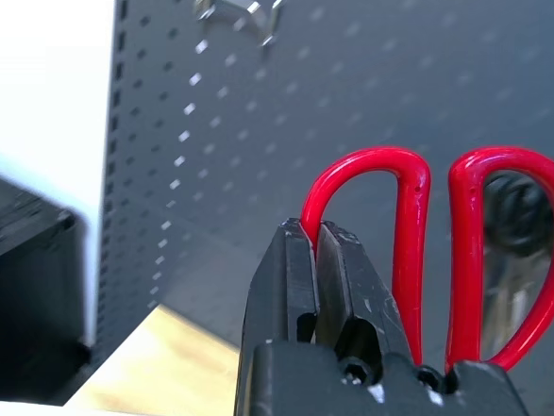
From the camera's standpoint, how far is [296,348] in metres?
0.060

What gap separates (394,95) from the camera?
22.7 cm

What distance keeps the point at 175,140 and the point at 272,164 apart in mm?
82

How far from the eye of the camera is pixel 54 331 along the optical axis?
65.4 centimetres

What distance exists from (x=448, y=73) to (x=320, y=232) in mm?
158

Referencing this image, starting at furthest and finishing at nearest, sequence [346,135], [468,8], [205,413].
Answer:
1. [205,413]
2. [346,135]
3. [468,8]

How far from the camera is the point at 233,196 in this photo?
306 mm

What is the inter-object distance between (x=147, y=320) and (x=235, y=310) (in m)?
0.112

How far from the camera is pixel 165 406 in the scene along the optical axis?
343mm

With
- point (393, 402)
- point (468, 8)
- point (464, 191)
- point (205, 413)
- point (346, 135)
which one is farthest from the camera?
point (205, 413)

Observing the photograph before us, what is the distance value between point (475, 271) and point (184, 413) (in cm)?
32.8

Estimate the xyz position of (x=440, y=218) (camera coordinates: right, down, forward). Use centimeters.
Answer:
(11.2, 0.7, 25.3)

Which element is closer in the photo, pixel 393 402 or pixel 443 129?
pixel 393 402

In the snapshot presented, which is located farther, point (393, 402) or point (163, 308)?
point (163, 308)

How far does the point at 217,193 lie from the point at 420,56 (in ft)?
0.593

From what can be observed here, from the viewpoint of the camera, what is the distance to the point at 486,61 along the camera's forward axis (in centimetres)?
20.3

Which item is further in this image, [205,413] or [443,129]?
[205,413]

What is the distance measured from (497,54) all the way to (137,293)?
0.395m

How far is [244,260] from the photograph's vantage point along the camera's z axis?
1.104ft

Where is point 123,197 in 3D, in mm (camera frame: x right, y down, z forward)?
(-144, -10, 351)

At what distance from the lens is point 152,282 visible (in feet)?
1.304

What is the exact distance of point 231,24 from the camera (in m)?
0.239

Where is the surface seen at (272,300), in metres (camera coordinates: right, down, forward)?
(-0.001, 0.019, 0.076)
